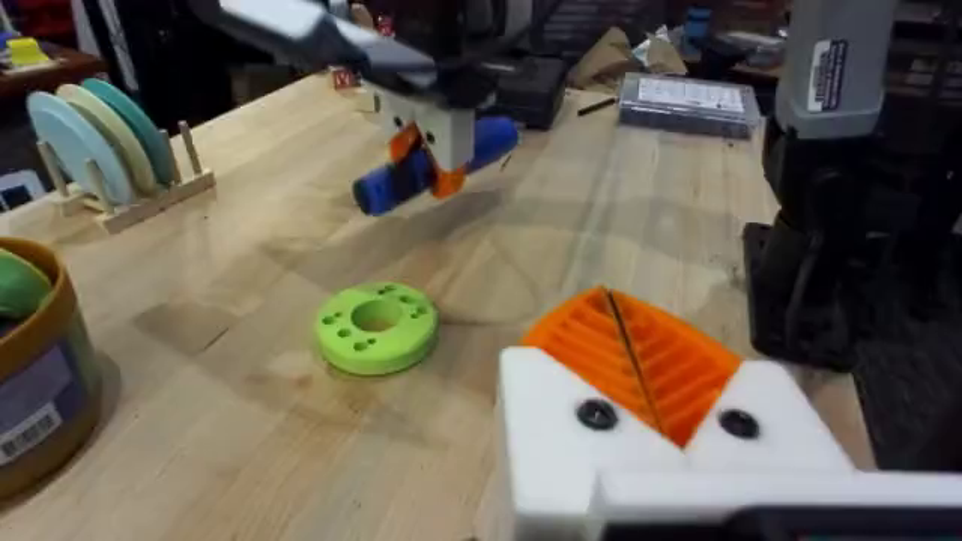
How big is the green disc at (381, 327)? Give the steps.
Actual size ≈ 8.6 cm
Opposite edges: (318, 343), (436, 314)
Size in the image = √((436 − 318)² + (343 − 314)²) = 122 px
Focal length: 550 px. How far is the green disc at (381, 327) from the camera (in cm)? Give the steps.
Depth = focal length × actual size / size in the image = 550 × 8.6 / 122 = 38.8 cm
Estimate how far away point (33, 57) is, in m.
1.293
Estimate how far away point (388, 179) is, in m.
0.460
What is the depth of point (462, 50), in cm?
38.0
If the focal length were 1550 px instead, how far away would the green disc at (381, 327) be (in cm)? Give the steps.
Depth = focal length × actual size / size in the image = 1550 × 8.6 / 122 = 109.3 cm
